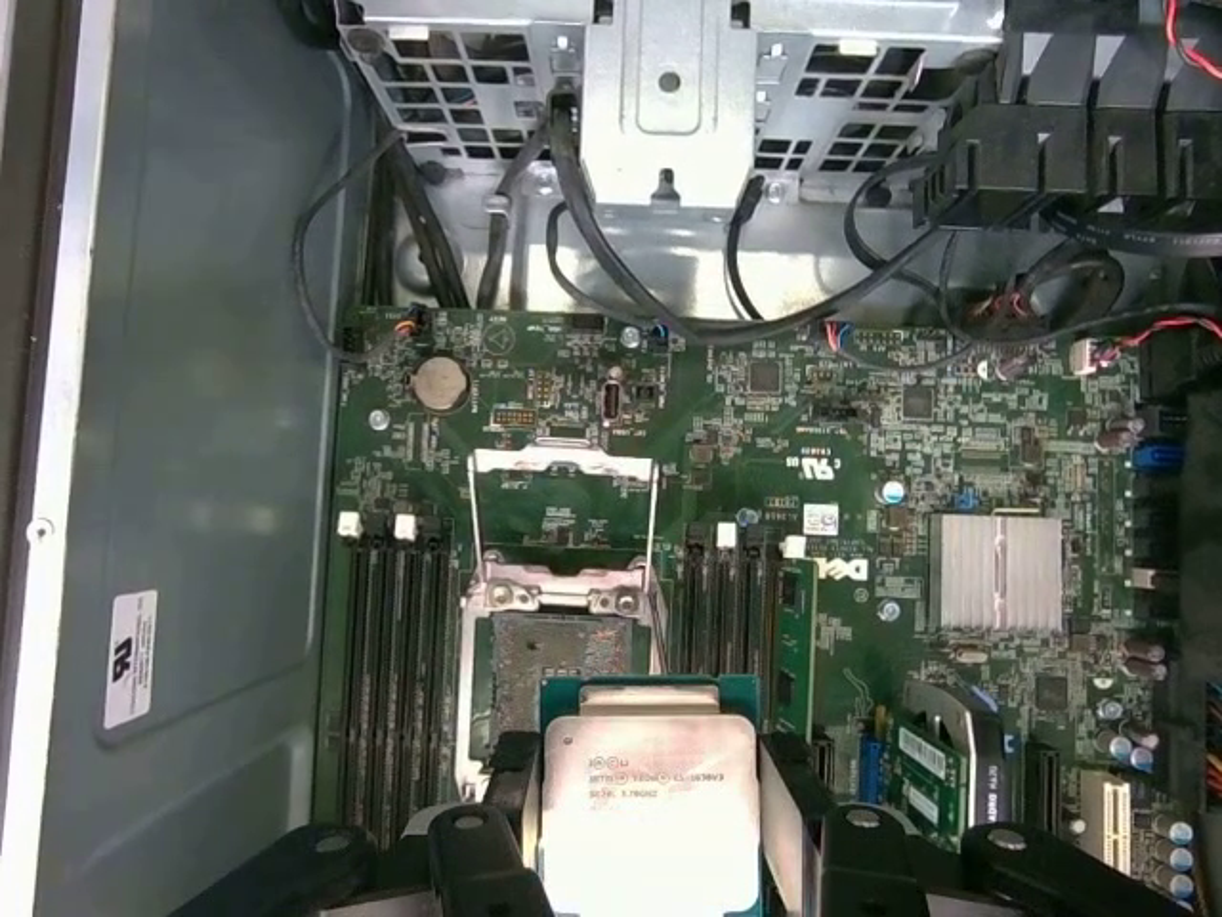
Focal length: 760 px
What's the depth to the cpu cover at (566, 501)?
286 millimetres
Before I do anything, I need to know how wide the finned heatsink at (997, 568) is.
45 millimetres
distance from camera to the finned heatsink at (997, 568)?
272 millimetres
